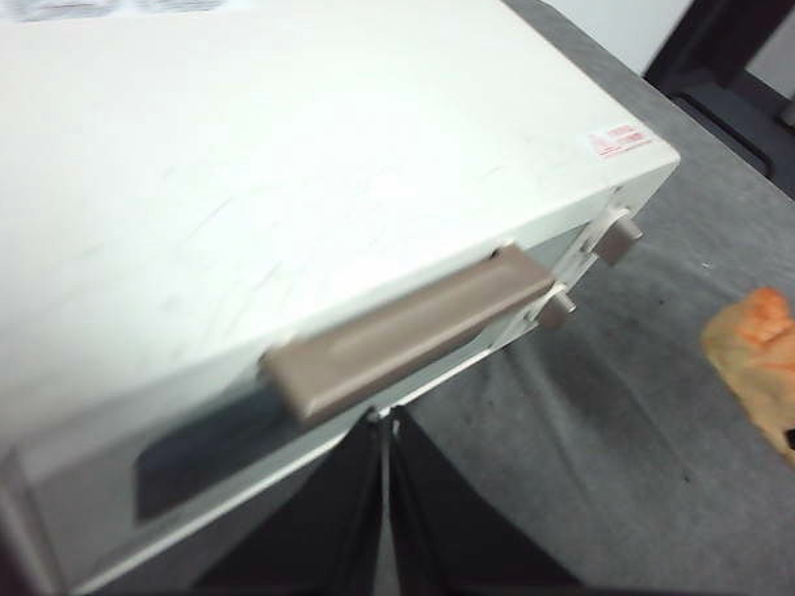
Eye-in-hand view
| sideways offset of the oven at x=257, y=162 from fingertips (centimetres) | left by 5.2 |
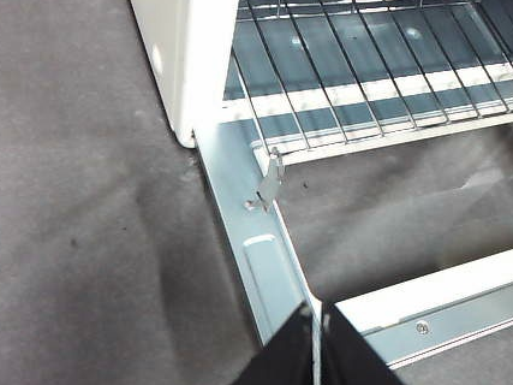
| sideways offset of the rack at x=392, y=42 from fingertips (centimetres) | right by 6.2 |
